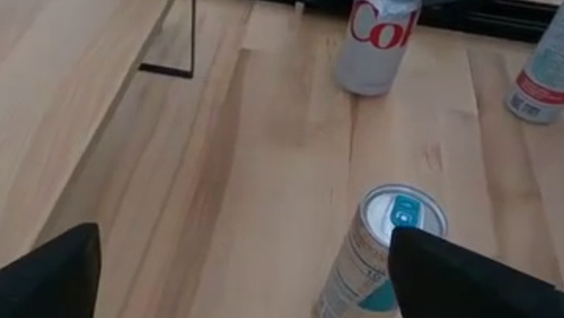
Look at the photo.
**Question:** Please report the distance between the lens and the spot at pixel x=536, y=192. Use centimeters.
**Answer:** 52.9

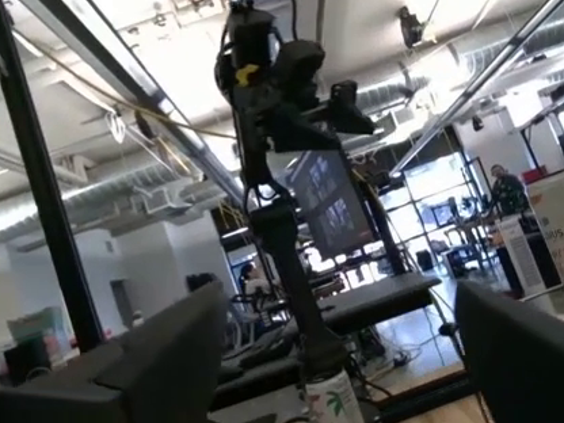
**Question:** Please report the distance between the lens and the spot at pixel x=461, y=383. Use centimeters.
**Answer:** 73.8

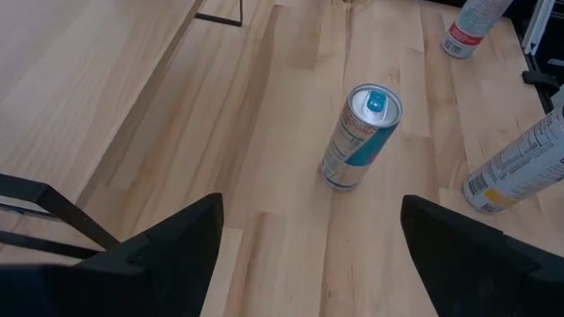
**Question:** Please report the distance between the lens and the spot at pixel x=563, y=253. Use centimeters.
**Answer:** 36.9

